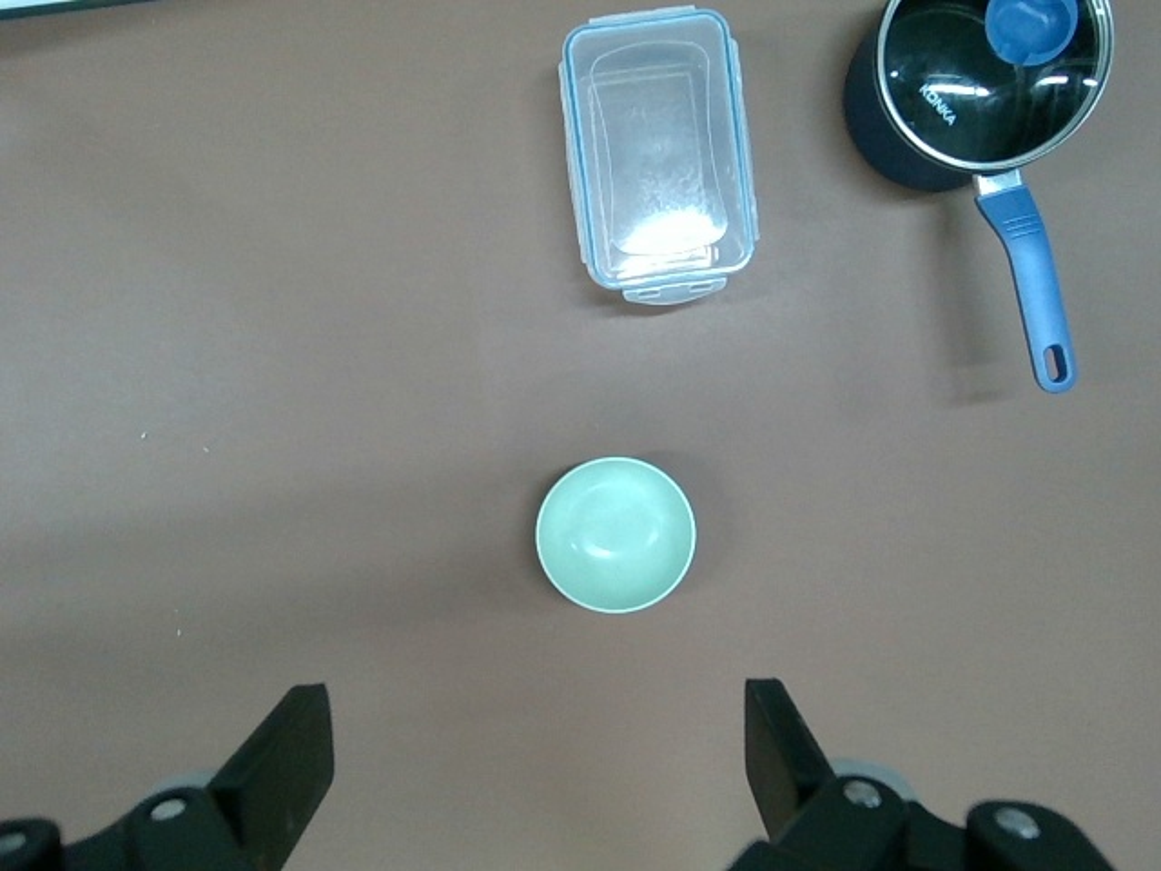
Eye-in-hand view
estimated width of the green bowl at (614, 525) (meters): 0.140
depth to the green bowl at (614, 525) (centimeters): 63.5
